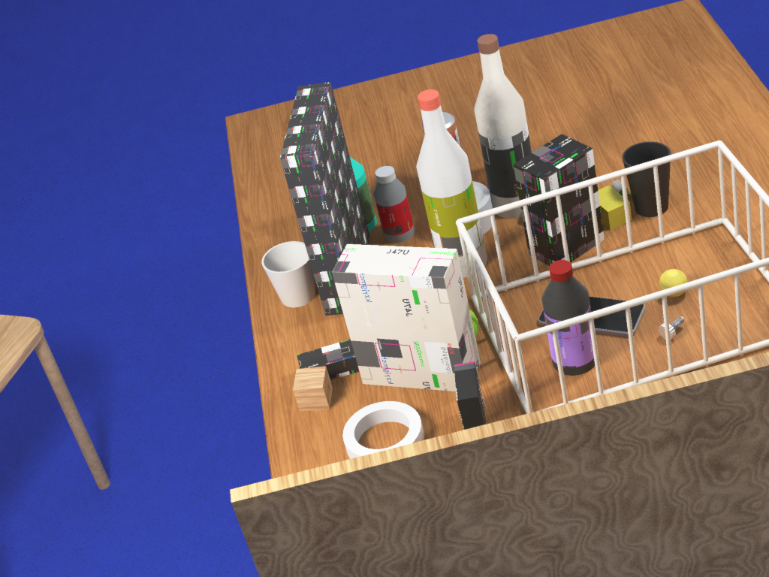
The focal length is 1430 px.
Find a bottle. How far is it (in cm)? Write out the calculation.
Pixel: (500, 127)
Edge pixels: (477, 123), (525, 114)
Apparent size = √((525 − 477)² + (123 − 114)²) = 49 px
Real size ≈ 7.4 cm
Depth = focal length × real size ÷ apparent size = 1430 × 7.4 ÷ 49 = 216.0 cm
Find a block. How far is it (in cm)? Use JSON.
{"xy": [612, 207], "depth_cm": 217.0}
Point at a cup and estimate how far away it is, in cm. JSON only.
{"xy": [646, 177], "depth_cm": 213.5}
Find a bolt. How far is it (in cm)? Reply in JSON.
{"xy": [672, 327], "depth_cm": 195.4}
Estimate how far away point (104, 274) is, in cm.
376.0
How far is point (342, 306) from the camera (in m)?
1.932
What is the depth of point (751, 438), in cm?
161.6
